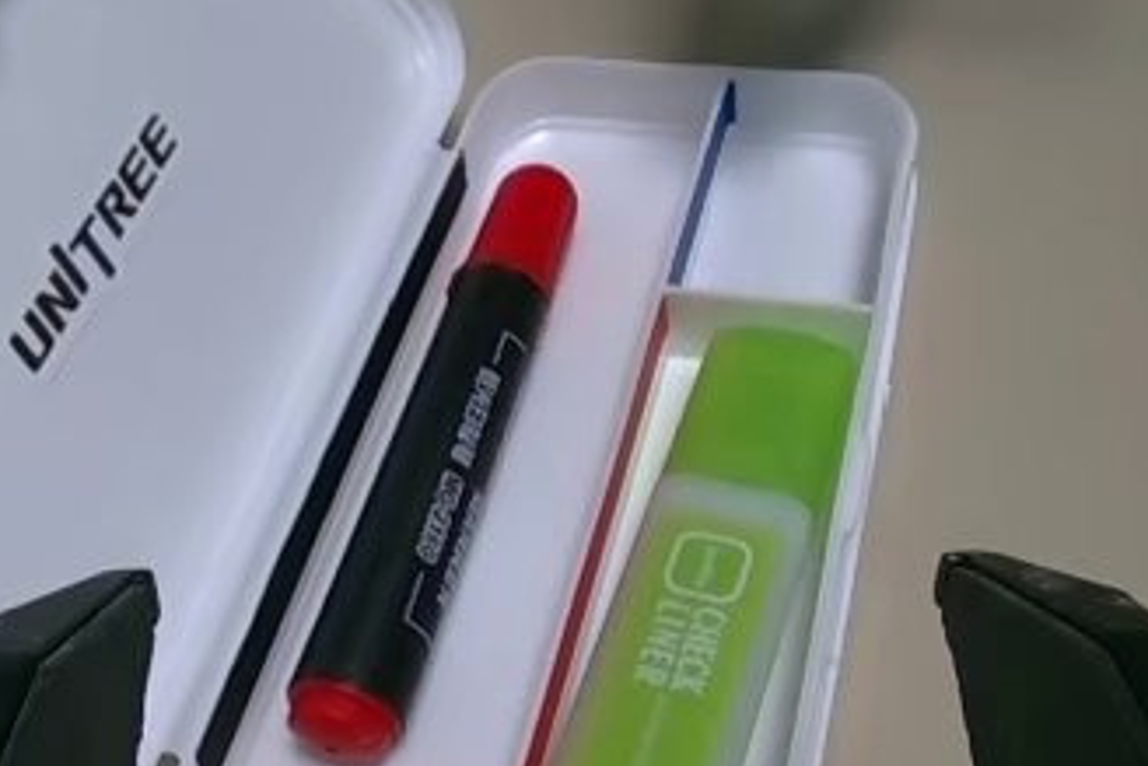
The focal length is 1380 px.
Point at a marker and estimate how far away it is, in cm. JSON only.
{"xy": [372, 641], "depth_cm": 20.8}
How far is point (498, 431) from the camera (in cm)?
23.6
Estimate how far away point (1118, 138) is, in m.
0.273
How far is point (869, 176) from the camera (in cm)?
27.0
